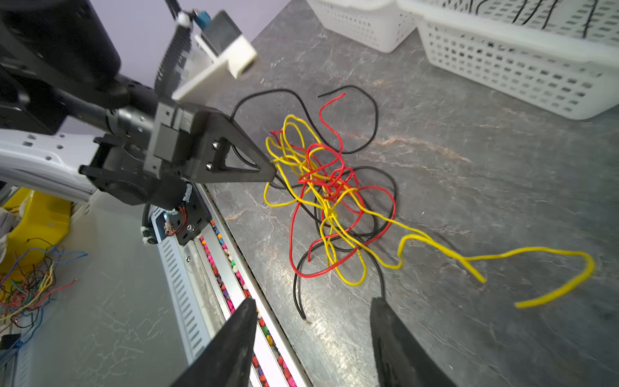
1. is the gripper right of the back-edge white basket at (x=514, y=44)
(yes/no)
No
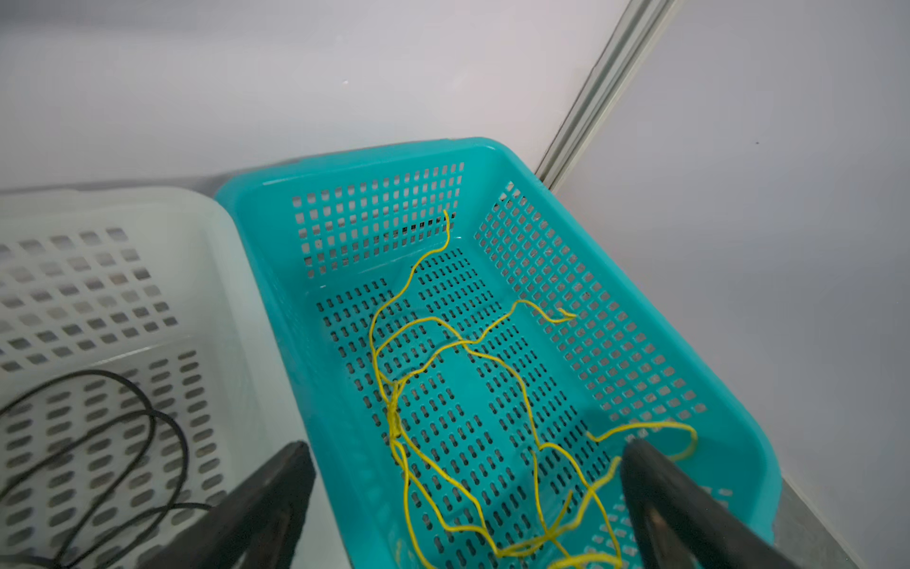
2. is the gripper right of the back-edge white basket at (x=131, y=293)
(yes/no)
Yes
